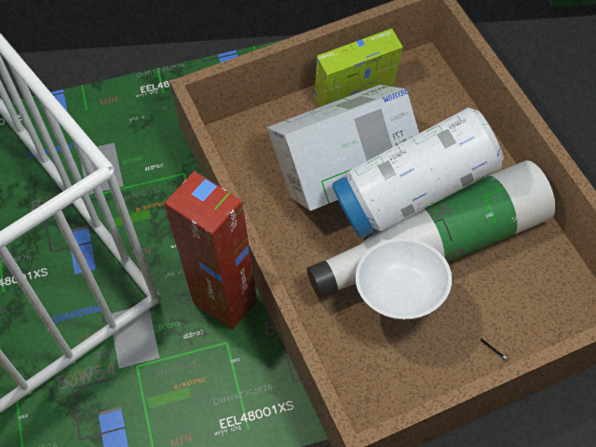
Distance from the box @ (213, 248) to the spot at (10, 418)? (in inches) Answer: 10.2
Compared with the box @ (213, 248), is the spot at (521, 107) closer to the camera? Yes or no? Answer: no
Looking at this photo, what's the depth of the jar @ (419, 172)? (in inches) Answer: 30.4
